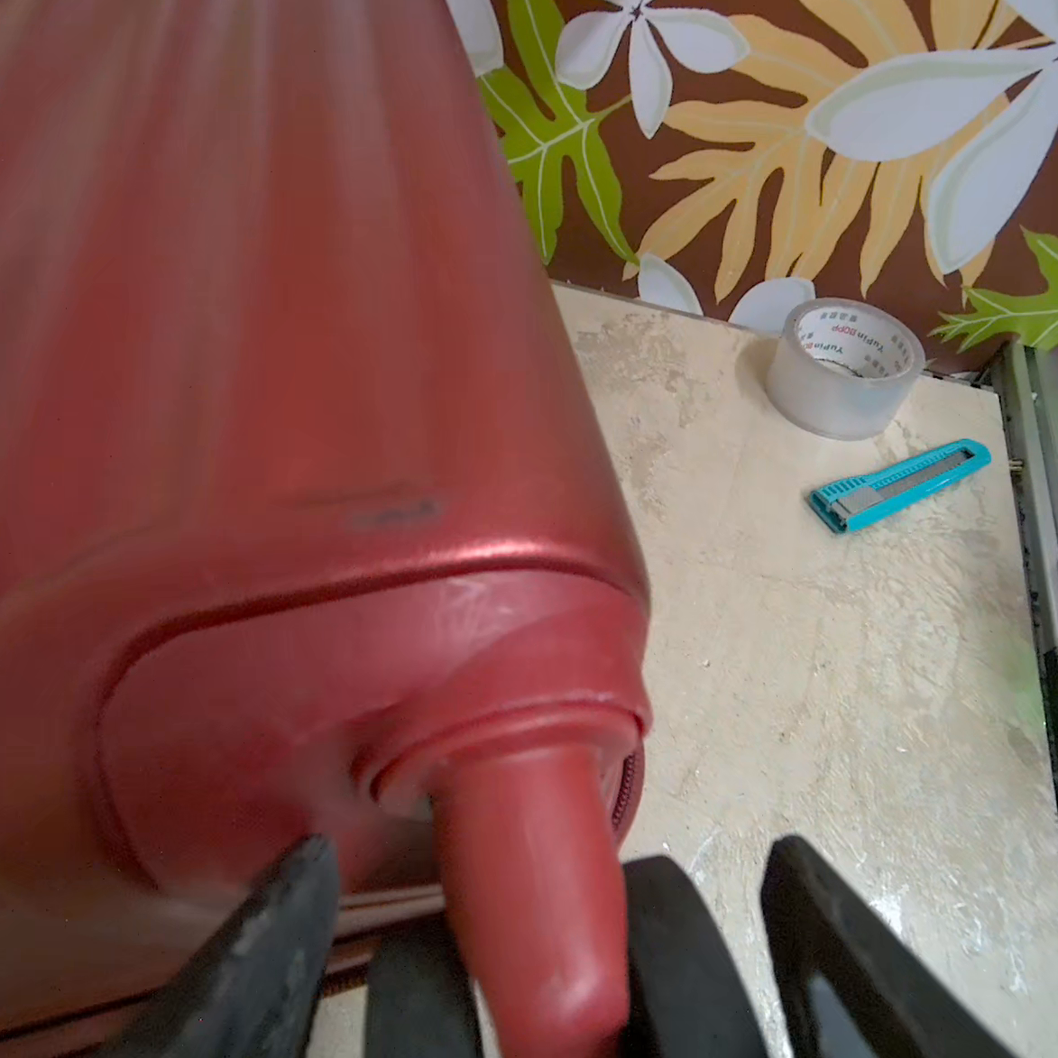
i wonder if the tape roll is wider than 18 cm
no
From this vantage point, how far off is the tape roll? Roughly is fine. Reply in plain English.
It's about 42 cm away.
